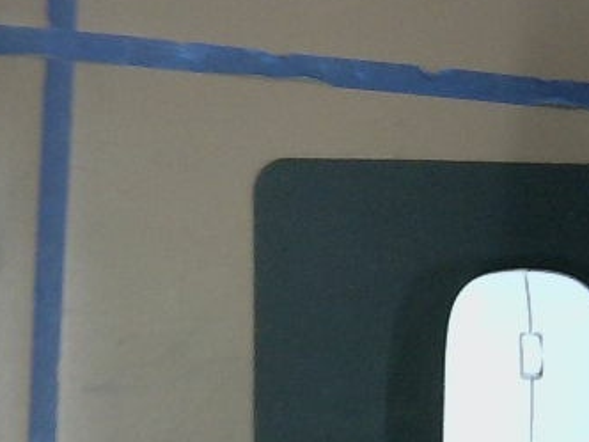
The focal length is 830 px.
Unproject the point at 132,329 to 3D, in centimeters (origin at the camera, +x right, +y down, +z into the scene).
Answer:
(-6.3, 4.2, 32.3)

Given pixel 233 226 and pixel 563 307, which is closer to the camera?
pixel 563 307

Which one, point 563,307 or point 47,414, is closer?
point 563,307

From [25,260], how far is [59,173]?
0.04 m

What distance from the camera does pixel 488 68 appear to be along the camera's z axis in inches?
12.12

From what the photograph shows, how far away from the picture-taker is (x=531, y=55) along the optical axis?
307 mm

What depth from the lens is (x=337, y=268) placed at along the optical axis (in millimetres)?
318

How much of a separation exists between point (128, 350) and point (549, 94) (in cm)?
18.9

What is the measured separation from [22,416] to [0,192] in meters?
0.09

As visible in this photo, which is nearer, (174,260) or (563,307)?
(563,307)

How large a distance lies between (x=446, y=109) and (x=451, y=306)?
76mm

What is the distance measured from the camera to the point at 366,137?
0.31m

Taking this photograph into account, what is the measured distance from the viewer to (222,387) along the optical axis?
0.33 metres

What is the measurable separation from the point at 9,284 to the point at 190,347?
7.2cm

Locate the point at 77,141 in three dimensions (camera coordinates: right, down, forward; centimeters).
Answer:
(-8.1, -3.0, 31.6)

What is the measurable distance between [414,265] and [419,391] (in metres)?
0.05

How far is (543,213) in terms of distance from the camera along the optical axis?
1.028ft

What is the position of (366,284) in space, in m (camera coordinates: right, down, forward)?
(0.028, 0.025, 0.319)

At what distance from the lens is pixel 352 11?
307 millimetres

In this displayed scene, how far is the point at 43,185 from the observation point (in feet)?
1.04

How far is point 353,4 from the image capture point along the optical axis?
0.31 m
